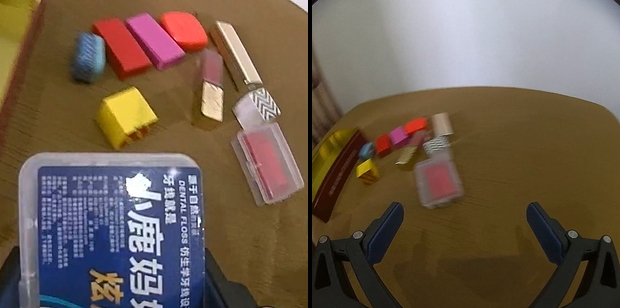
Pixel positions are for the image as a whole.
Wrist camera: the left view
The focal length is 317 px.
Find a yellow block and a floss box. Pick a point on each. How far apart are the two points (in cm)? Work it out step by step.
Yellow block: at (127, 116), depth ≈ 22.2 cm
Floss box: at (113, 285), depth ≈ 9.4 cm
Offset across the image ≈ 7.3 cm
Depth offset = 22.2 - 9.4 = 12.8 cm
Distance = √(offset across the image² + depth offset²) = √(7.3² + 12.8²) = 14.7 cm
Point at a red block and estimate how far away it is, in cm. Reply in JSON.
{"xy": [122, 47], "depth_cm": 26.4}
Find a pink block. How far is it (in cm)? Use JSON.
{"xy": [155, 40], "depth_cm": 27.6}
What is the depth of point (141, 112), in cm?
22.6
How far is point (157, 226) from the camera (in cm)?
10.0
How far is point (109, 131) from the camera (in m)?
0.235
